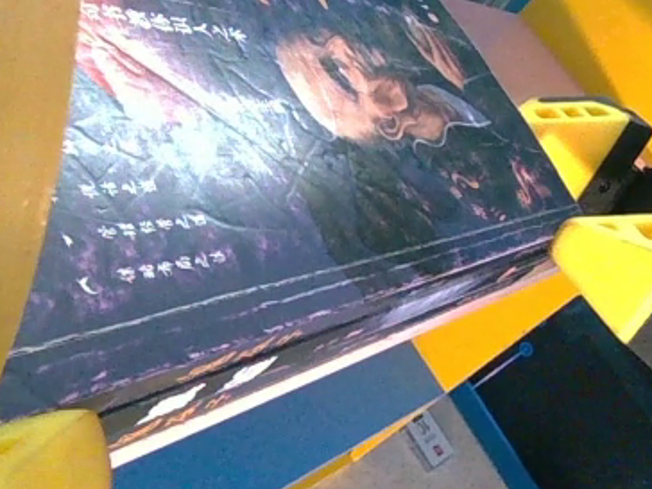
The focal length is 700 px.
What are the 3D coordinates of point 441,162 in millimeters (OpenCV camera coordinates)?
(34, -24, 198)

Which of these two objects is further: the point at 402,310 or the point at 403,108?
the point at 403,108

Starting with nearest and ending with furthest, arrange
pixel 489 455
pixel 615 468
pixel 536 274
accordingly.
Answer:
pixel 536 274
pixel 615 468
pixel 489 455

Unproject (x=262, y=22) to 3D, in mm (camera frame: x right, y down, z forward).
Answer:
(-16, -58, 179)

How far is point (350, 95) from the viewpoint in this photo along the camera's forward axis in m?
0.19

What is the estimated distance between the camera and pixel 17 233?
7.0cm

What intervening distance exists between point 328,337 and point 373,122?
0.06m

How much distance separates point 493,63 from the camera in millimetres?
418

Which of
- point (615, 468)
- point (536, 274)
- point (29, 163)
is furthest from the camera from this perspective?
point (615, 468)

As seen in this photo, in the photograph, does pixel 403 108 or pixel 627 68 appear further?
pixel 627 68

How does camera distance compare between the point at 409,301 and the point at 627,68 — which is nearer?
the point at 409,301

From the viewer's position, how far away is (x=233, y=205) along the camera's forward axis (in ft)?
0.44

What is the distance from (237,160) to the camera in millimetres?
142

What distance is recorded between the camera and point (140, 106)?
133 mm

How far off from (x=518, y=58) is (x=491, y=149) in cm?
26.5

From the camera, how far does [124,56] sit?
138mm

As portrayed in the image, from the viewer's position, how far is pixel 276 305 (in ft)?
0.43

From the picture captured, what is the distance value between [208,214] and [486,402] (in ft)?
2.73

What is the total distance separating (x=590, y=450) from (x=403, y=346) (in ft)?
1.10

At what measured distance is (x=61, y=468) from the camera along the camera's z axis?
0.09 meters

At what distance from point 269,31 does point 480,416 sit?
78.4 centimetres

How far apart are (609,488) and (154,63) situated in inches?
32.29

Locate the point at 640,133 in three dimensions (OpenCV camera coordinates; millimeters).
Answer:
(135, -48, 286)
